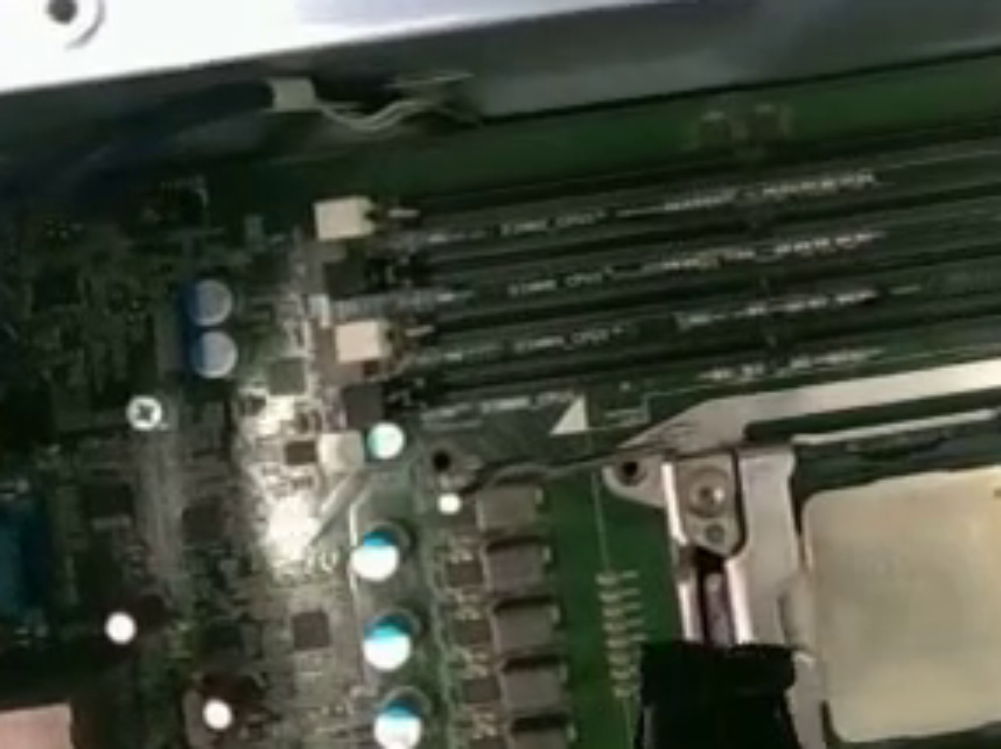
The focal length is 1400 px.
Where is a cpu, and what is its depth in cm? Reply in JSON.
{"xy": [929, 607], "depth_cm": 23.3}
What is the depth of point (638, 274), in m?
0.243
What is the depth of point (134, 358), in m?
0.242
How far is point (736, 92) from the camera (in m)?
0.245
